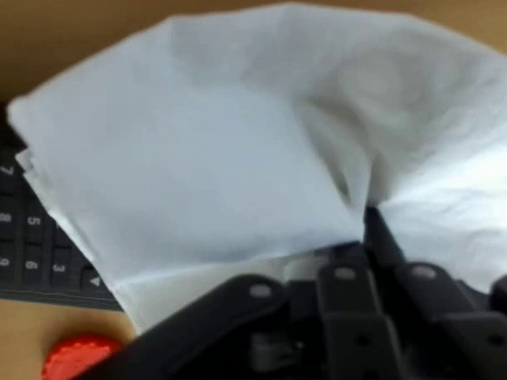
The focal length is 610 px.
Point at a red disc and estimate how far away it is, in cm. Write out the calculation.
Position in the image: (78, 351)
Edges: (41, 375), (104, 336)
Span in the image = sqrt((104 - 41)^2 + (375 - 336)^2) = 74 px
Physical span ≈ 2.6 cm
Depth = focal length * physical span / span in the image = 610 * 2.6 / 74 = 21.4 cm
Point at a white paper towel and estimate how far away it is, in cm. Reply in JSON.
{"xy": [262, 119], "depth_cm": 15.4}
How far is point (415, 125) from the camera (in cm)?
15.1
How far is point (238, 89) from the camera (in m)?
0.15
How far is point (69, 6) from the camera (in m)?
0.17
